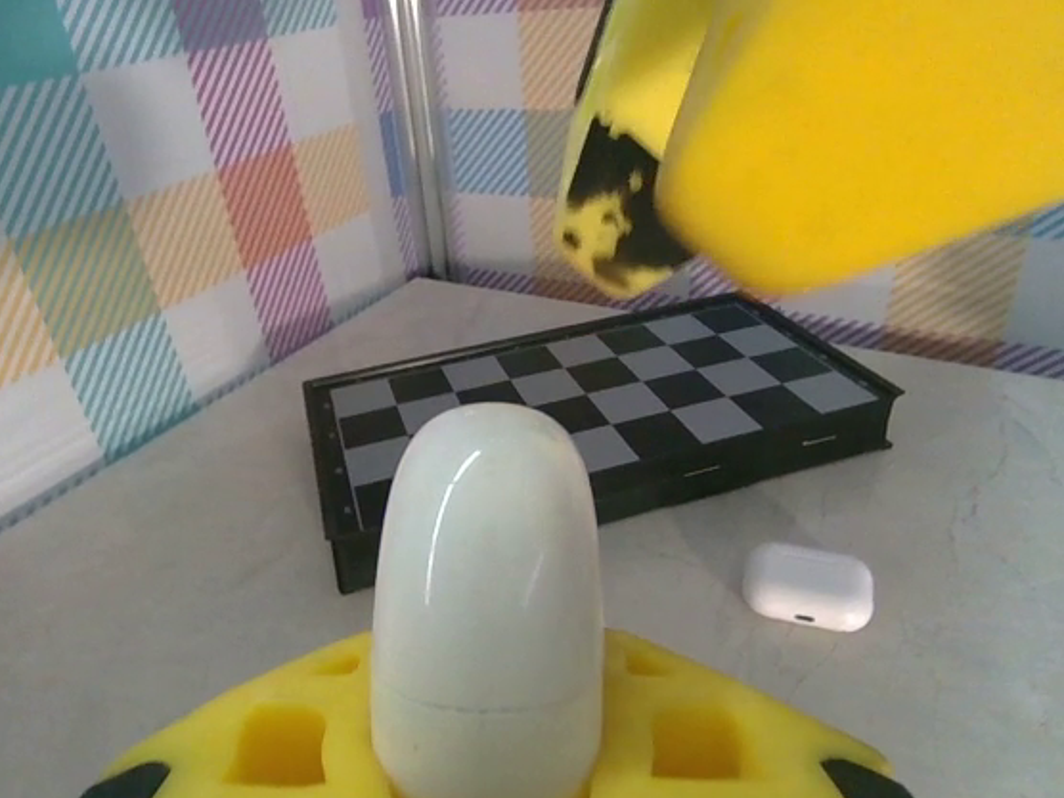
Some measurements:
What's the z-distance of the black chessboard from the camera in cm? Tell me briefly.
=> Roughly 47.5 centimetres.
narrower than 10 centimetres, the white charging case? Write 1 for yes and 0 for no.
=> 1
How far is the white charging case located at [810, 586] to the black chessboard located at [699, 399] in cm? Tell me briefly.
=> The distance is about 14.7 centimetres.
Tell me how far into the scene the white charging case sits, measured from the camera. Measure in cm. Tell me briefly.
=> I'd say 36.1 centimetres.
